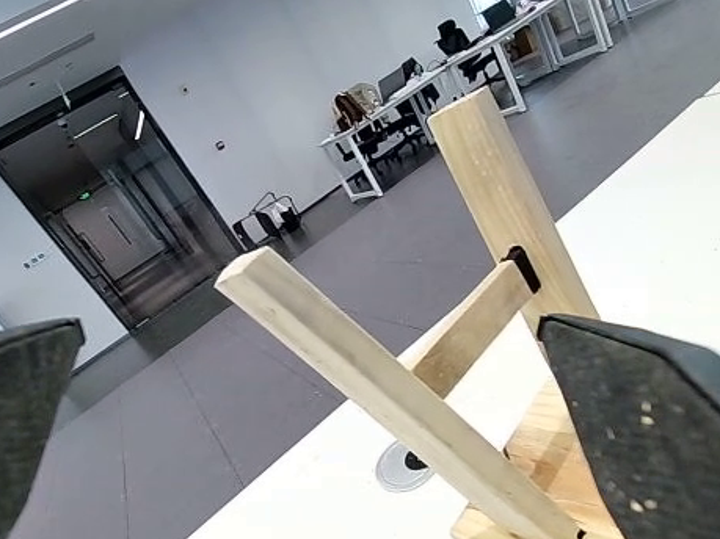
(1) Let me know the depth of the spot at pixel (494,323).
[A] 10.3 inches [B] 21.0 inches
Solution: A
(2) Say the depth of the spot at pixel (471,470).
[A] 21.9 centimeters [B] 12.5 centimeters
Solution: A
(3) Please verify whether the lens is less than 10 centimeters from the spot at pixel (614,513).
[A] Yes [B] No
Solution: A
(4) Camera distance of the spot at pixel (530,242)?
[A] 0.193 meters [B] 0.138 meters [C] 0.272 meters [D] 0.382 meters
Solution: C
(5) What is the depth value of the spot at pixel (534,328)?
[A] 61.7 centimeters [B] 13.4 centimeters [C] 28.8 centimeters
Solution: C
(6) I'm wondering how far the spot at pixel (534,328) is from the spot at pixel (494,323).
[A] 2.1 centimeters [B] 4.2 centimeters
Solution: B
